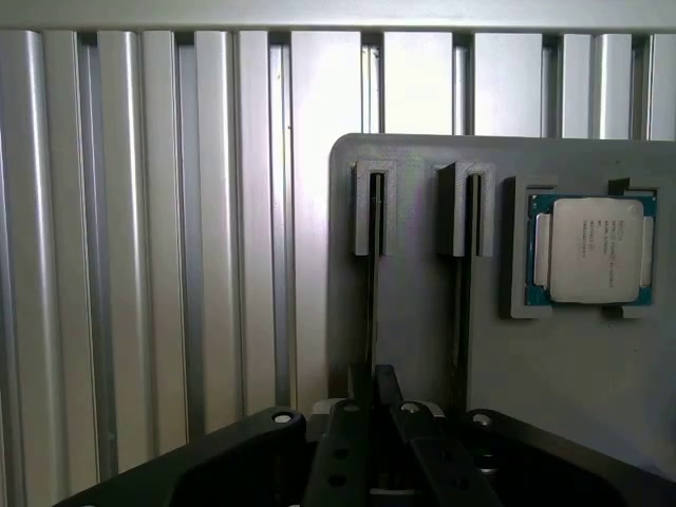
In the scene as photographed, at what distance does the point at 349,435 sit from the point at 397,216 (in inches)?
4.02

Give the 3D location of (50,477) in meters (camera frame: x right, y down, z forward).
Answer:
(-0.126, 0.097, 0.181)

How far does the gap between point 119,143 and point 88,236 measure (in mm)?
42

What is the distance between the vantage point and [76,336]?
179mm

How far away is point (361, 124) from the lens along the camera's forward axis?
0.18 meters

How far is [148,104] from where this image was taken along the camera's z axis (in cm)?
17.6

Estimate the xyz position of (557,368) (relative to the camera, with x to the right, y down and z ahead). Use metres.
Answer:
(0.096, 0.048, 0.181)

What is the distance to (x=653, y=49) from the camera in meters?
0.18

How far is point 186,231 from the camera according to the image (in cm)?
18.0

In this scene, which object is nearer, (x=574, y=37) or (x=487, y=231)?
(x=487, y=231)

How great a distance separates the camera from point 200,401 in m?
0.18

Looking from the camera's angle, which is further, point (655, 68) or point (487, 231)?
point (655, 68)

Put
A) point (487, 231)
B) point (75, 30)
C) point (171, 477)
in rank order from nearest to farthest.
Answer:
point (171, 477)
point (487, 231)
point (75, 30)

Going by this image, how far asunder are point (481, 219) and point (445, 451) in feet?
0.30

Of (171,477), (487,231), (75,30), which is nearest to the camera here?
(171,477)

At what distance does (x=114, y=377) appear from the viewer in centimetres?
18.0

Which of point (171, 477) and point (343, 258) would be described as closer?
point (171, 477)

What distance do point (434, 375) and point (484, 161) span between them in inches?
3.69

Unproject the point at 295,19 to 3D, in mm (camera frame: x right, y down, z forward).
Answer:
(-18, -102, 176)

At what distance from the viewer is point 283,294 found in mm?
183

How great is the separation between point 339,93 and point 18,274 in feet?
0.52

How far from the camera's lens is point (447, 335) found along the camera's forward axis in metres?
0.18

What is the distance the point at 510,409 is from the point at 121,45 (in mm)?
228
